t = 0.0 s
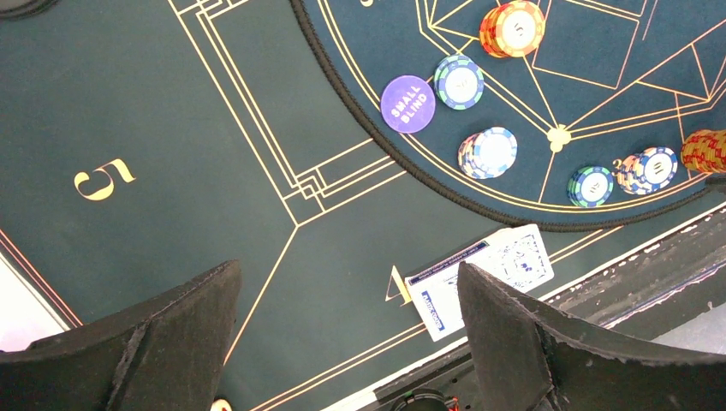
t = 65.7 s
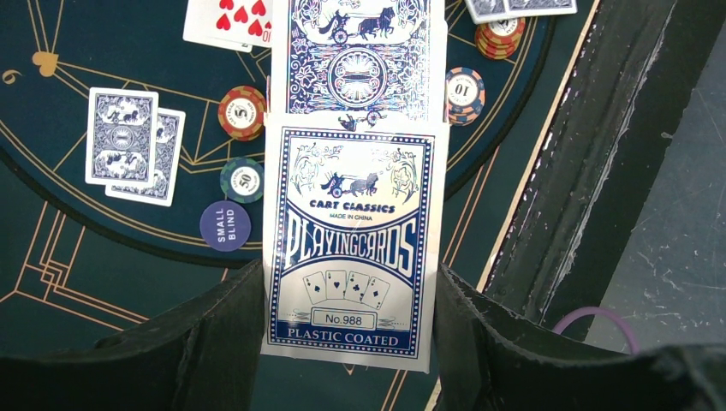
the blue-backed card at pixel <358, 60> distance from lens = 5 in
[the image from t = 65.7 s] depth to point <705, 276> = 14 in
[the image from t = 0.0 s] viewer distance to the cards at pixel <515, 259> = 14 in
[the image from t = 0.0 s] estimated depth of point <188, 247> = 13 in
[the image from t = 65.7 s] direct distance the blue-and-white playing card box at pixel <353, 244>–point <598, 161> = 13 in
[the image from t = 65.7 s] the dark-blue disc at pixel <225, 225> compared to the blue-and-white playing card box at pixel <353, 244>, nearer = the blue-and-white playing card box
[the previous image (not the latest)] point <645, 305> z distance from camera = 16 in
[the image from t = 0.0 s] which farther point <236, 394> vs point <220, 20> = point <236, 394>
